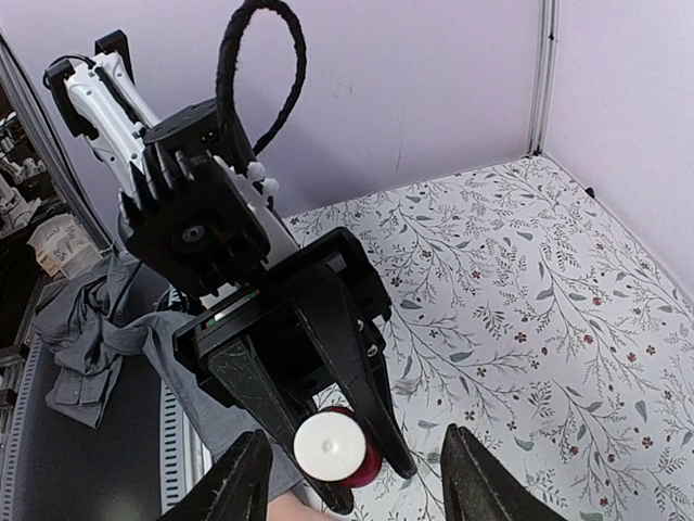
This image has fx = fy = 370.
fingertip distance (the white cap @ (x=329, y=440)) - 11mm
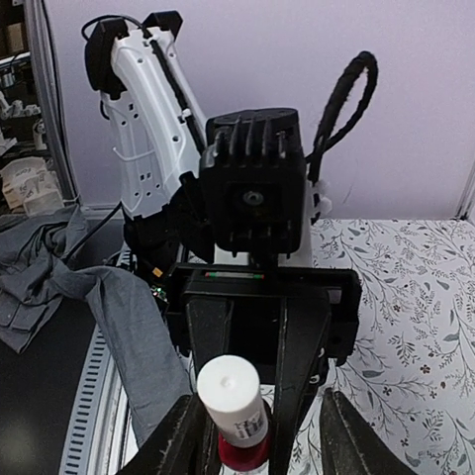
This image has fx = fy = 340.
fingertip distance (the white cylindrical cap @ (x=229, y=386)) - 28mm
